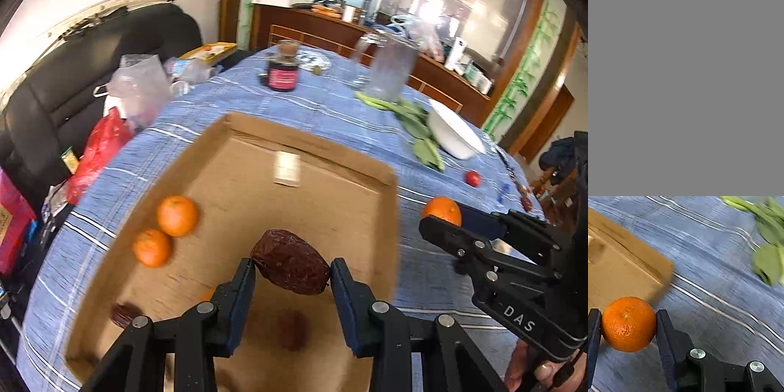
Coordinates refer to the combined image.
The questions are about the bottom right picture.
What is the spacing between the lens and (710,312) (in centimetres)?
22.3

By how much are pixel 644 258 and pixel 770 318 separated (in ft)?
0.542

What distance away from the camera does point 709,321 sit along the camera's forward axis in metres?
0.216

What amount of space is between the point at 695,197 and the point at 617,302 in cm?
30.5

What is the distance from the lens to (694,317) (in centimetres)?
21.7

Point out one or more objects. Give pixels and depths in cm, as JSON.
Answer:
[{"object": "mandarin", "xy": [629, 323], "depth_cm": 10.1}]

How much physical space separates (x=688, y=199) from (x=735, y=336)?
0.253 m

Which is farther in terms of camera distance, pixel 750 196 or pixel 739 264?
pixel 750 196

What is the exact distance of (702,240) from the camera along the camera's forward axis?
0.276 meters

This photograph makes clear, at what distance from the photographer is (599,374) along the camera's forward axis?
6.54 inches

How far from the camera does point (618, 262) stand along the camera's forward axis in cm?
23.6

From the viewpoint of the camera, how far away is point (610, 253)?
0.796ft

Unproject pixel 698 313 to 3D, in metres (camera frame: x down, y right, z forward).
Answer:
(0.021, 0.014, 0.220)

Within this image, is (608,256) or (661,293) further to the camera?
(608,256)

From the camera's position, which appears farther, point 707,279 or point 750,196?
point 750,196

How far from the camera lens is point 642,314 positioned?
0.105 metres

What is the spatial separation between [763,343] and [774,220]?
206 mm

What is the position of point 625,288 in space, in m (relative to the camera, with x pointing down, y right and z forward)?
(-0.005, -0.067, 0.218)
